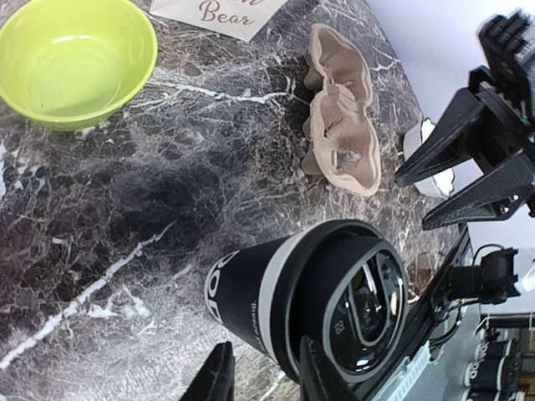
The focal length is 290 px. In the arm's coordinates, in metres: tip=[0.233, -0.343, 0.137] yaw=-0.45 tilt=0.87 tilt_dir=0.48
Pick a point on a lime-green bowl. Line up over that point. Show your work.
Lime-green bowl: at (77, 58)
Spot straight below the gripper: (168, 311)
Gap right in the picture ≈ -0.096 m
Gap up in the picture ≈ 0.179 m
Picture right, in the arm's axes = (cos(yaw), sin(yaw)) = (cos(-0.45), sin(-0.45)) = (0.900, -0.435)
Picture up, in the arm's axes = (-sin(yaw), cos(yaw)) = (0.435, 0.900)
Move = gap right × picture right + gap up × picture up = -0.096 × (0.900, -0.435) + 0.179 × (0.435, 0.900) = (-0.009, 0.203) m
New position = tip + move = (0.233, -0.343) + (-0.009, 0.203) = (0.224, -0.140) m
Length of the move = √((-0.009)² + 0.203²) = 0.203 m
Already lined up (within 0.02 m)? 0.203 ≥ 0.02, so no
